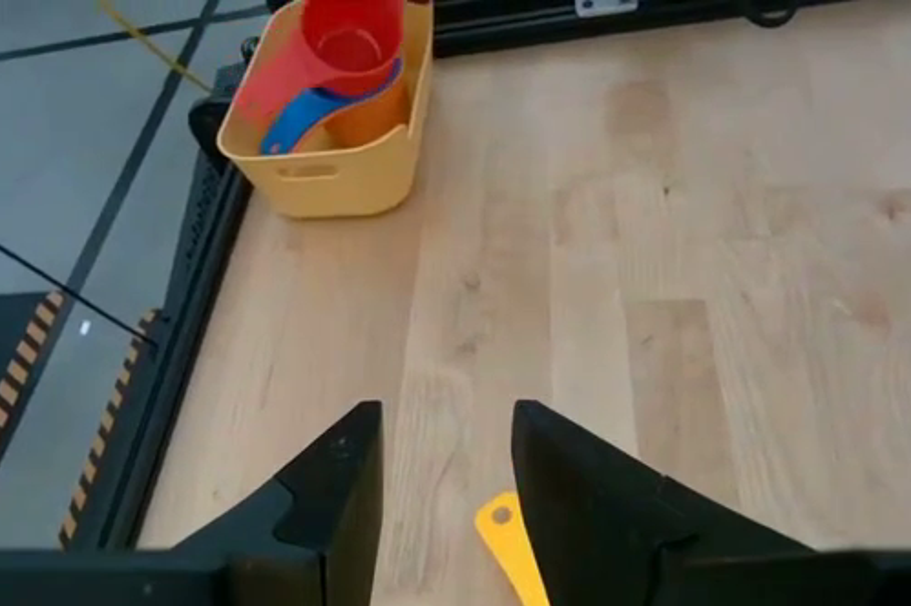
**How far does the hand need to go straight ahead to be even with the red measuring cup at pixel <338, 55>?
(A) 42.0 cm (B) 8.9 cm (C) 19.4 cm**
A

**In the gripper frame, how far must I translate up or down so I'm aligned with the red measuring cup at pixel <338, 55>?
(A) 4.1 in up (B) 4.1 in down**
A

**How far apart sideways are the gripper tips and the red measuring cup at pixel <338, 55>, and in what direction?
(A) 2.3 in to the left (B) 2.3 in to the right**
A

